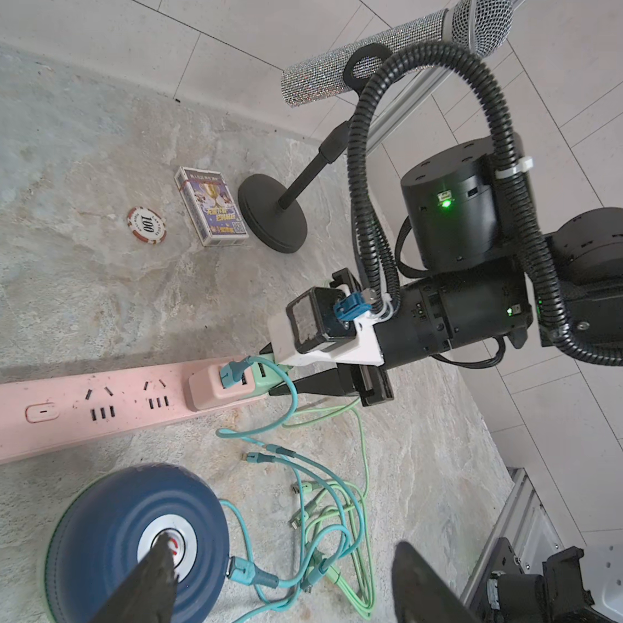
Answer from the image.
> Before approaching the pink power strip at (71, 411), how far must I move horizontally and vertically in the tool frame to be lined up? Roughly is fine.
left: 143mm and down: 60mm
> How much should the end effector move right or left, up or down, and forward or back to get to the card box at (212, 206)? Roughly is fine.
left: 83mm, up: 30mm and forward: 383mm
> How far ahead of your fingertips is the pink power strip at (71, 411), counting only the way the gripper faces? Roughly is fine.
139mm
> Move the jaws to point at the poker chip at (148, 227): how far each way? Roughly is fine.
left: 138mm and up: 19mm
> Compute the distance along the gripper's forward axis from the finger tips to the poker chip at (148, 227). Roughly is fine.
322mm
